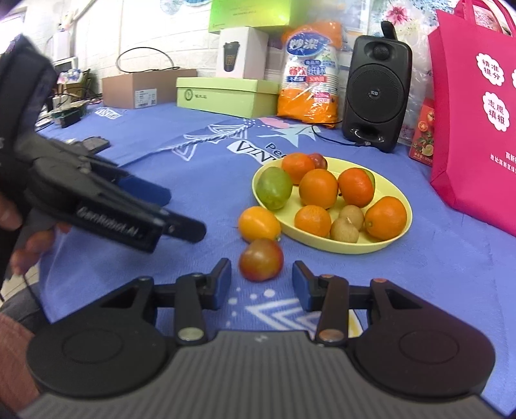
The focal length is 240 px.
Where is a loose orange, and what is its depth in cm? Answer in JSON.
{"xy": [258, 223], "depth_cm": 19.0}
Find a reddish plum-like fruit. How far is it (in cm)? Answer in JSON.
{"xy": [261, 259], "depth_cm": 15.6}
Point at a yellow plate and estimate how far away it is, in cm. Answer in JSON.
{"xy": [380, 244], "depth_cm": 18.5}
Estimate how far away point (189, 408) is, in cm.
3.3
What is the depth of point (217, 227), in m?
0.218
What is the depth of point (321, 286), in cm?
9.7
